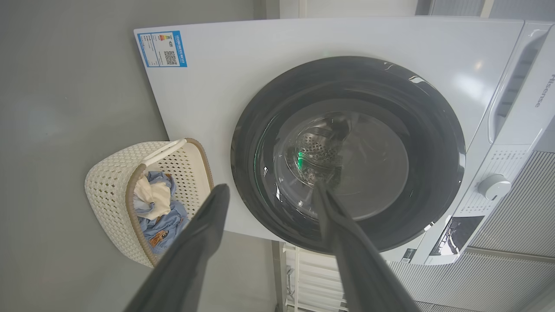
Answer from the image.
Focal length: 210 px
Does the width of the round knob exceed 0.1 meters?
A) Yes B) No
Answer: B
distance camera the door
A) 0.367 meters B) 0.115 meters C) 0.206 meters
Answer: A
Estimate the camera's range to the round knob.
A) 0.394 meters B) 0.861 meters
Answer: A
